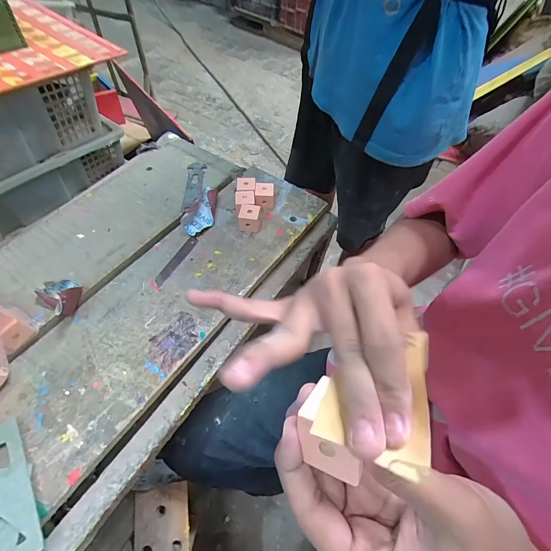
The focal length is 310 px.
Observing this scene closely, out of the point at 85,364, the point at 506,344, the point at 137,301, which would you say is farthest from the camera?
the point at 137,301

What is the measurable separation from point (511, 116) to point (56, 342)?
2.18m

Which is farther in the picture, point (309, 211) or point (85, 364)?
point (309, 211)

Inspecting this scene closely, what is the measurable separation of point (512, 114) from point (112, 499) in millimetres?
2227

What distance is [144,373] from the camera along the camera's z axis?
389 mm

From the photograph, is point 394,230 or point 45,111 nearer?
point 394,230

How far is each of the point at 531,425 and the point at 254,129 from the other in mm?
1902

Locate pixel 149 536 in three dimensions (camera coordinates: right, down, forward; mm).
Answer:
(-219, 454, 543)

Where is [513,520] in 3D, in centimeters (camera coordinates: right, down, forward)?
(10.4, 10.7, 13.6)

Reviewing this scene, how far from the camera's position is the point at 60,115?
64.6 centimetres

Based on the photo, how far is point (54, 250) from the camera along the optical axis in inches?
19.28

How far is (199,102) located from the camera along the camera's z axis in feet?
6.47

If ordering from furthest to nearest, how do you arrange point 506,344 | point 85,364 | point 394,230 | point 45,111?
point 45,111
point 85,364
point 394,230
point 506,344

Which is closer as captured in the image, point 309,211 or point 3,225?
point 309,211

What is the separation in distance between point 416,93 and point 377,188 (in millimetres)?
180

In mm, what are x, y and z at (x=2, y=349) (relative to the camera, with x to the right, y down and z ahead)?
(-326, 89, 373)

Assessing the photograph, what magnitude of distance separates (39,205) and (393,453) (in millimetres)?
847

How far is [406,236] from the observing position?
0.31 meters

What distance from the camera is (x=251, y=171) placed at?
1.995 feet

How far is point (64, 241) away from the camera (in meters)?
0.50

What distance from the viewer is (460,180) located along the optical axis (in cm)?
28.3

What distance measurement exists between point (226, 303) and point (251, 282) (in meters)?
0.26

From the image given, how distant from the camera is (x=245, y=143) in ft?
5.70
